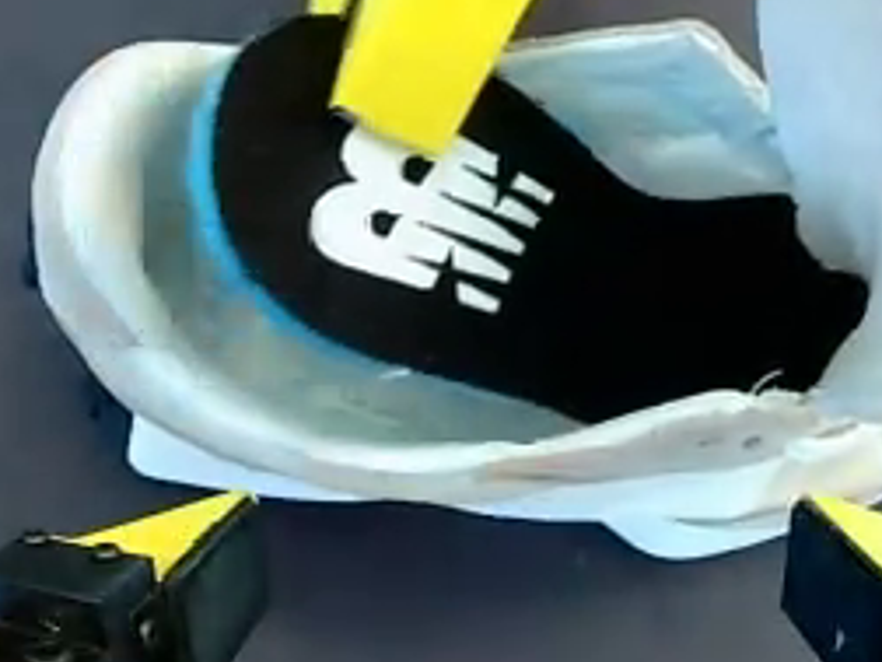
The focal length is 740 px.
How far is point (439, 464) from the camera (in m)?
0.116
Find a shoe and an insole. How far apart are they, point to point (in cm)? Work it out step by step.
Shoe: pixel (631, 253), depth ≈ 14.8 cm
Insole: pixel (498, 267), depth ≈ 13.3 cm
Offset across the image ≈ 2.6 cm
Depth offset = 14.8 - 13.3 = 1.5 cm
Straight-line distance = √(offset across the image² + depth offset²) = √(2.6² + 1.5²) = 3.0 cm
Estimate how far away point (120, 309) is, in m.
0.100
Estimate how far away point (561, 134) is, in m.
0.145
